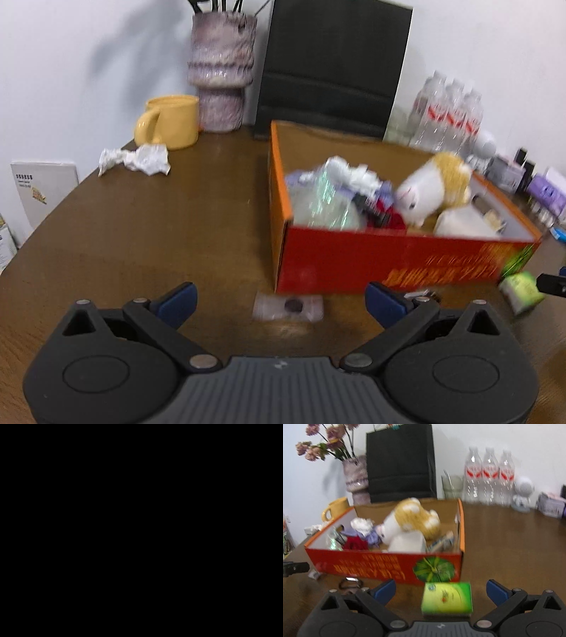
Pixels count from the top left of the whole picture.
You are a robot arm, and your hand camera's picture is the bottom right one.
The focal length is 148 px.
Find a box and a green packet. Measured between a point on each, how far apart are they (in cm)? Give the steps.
Box: pixel (382, 561), depth ≈ 20.4 cm
Green packet: pixel (447, 599), depth ≈ 18.8 cm
Gap in the image plane ≈ 10.6 cm
Depth gap = 20.4 − 18.8 = 1.6 cm
Distance = √(gap in the image plane² + depth gap²) = √(10.6² + 1.6²) = 10.7 cm
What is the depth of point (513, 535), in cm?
35.4
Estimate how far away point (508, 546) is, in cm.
31.9
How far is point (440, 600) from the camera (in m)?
0.187
